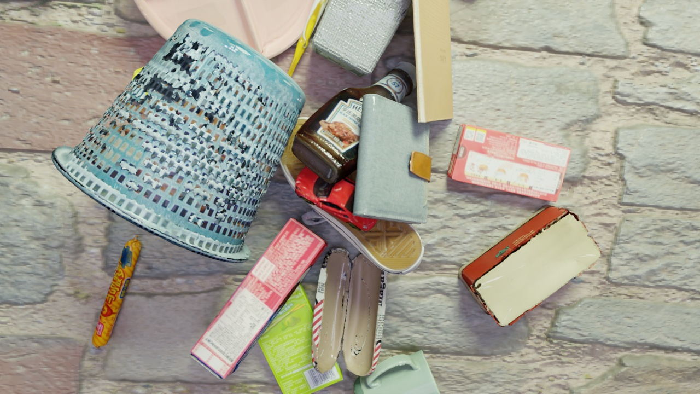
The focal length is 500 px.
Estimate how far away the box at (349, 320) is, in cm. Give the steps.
Edges: (340, 248), (326, 372)
True size ≈ 16.2 cm
Apparent size = sqrt((340 - 326)^2 + (372 - 248)^2) = 125 px
Distance from the camera = focal length * true size / apparent size = 500 * 16.2 / 125 = 64.8 cm
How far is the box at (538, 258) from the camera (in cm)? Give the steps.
Edges: (477, 302), (584, 224)
True size ≈ 17.7 cm
Apparent size = sqrt((584 - 477)^2 + (302 - 224)^2) = 132 px
Distance from the camera = focal length * true size / apparent size = 500 * 17.7 / 132 = 67.0 cm
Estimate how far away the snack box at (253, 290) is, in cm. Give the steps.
Edges: (309, 229), (206, 368)
True size ≈ 21.8 cm
Apparent size = sqrt((309 - 206)^2 + (368 - 229)^2) = 173 px
Distance from the camera = focal length * true size / apparent size = 500 * 21.8 / 173 = 63.0 cm
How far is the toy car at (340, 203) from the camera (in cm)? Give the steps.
Edges: (297, 176), (377, 220)
True size ≈ 10.5 cm
Apparent size = sqrt((377 - 297)^2 + (220 - 176)^2) = 91 px
Distance from the camera = focal length * true size / apparent size = 500 * 10.5 / 91 = 57.7 cm
